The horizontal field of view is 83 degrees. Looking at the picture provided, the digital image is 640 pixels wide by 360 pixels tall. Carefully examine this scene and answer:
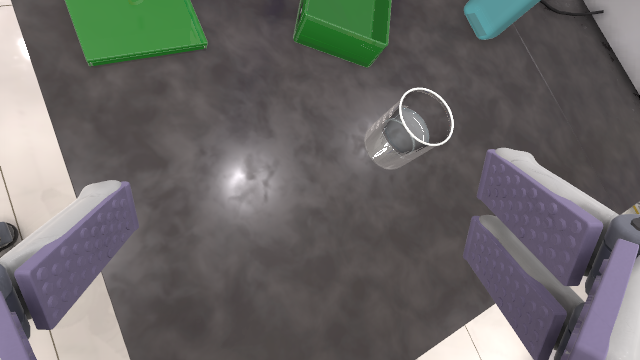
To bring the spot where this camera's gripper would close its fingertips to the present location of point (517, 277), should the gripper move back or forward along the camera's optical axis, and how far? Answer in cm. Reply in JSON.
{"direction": "back", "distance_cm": 2.4}

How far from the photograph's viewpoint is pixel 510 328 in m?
1.45

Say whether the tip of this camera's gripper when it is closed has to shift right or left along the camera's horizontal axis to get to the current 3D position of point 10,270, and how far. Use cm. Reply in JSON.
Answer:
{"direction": "left", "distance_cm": 6.7}

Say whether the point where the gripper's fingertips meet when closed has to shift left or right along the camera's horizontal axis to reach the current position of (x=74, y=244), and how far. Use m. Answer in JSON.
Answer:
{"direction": "left", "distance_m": 0.060}

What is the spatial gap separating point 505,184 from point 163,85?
405 mm

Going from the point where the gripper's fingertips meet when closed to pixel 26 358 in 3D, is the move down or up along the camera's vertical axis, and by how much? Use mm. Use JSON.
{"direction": "down", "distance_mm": 21}

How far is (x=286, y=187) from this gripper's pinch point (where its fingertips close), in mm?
307

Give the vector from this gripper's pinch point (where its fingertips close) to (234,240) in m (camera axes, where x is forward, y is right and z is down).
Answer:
(0.266, -0.089, 0.057)

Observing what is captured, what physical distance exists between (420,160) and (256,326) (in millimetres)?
310

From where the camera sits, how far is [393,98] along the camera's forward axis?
0.53 m

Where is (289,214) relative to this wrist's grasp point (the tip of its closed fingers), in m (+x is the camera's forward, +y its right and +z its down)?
(0.297, -0.031, 0.032)

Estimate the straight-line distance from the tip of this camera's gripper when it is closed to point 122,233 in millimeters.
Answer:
62

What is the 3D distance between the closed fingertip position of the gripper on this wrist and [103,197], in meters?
0.07

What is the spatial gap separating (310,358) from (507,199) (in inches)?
13.38

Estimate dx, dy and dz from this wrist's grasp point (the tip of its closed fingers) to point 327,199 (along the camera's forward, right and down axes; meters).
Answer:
(0.319, 0.014, 0.015)

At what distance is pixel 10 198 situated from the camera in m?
1.00

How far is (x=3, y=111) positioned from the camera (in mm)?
1058

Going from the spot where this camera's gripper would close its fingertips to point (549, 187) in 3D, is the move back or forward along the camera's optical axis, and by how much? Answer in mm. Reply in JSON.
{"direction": "back", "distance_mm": 35}

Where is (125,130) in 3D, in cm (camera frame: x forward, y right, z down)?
(39.0, -20.9, -5.3)

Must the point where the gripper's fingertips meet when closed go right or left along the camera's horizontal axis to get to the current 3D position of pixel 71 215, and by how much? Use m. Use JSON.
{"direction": "left", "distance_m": 0.065}
